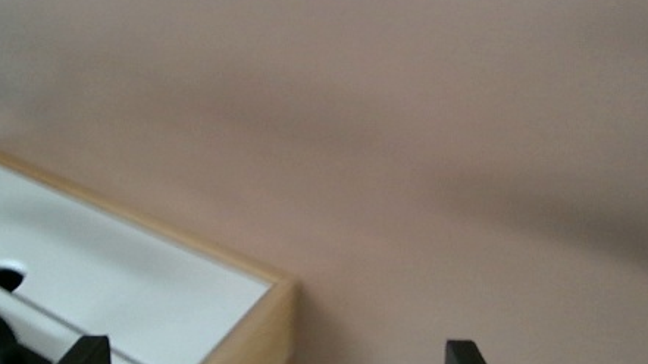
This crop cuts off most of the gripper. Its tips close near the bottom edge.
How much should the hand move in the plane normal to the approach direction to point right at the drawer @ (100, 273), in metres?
0.139 metres left / 0.055 metres down.
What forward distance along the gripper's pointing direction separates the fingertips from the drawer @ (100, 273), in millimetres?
222 millimetres.
